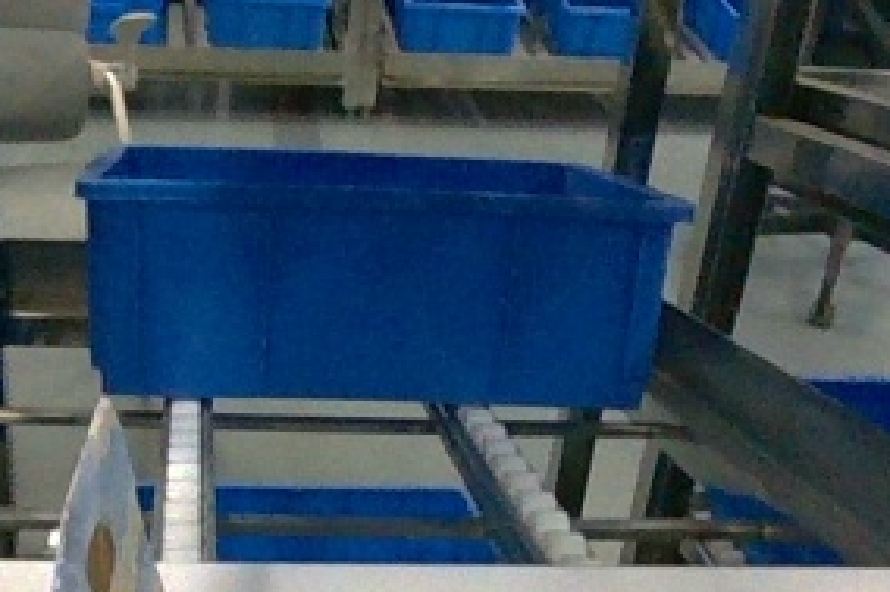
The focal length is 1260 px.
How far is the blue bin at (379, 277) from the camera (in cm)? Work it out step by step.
True span ≈ 43.0 cm
Edge pixels: (93, 270), (660, 284)
Apparent span = √((660 − 93)² + (284 − 270)²) = 567 px
Depth = focal length × true span ÷ apparent span = 1260 × 43.0 ÷ 567 = 95.6 cm
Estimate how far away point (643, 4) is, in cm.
111.8
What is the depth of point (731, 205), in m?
1.143
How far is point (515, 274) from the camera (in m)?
0.949
